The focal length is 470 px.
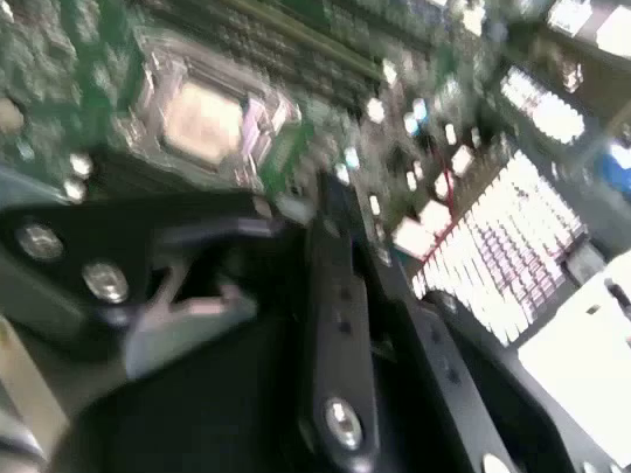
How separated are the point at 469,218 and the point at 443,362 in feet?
0.673

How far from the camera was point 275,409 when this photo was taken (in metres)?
0.069

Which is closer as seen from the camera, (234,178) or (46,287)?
(46,287)

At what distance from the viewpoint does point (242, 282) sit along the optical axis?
111 millimetres

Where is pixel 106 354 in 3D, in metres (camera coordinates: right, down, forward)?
(-0.033, 0.019, 0.071)

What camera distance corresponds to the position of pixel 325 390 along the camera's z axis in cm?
6.7

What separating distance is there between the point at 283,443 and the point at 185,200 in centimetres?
5.8

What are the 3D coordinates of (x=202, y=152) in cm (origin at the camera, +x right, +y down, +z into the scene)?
(-7.7, -5.8, 31.3)

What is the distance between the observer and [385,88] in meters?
0.293

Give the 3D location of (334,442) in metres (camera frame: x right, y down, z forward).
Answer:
(0.002, 0.027, 0.060)

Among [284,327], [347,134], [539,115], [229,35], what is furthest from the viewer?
[347,134]

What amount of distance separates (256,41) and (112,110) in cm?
10.8

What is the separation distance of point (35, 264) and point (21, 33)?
28.2 centimetres

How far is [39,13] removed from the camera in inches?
10.54

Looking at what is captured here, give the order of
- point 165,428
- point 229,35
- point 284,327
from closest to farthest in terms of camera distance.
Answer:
point 165,428
point 284,327
point 229,35

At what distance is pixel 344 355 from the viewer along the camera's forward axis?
75 millimetres

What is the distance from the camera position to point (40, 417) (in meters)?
0.066

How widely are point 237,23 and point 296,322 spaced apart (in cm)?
23.5

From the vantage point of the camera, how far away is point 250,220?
0.346 ft

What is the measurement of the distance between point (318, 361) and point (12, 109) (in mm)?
326

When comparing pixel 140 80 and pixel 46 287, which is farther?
pixel 140 80

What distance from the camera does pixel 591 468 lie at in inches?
3.19

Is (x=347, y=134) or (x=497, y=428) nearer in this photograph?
(x=497, y=428)
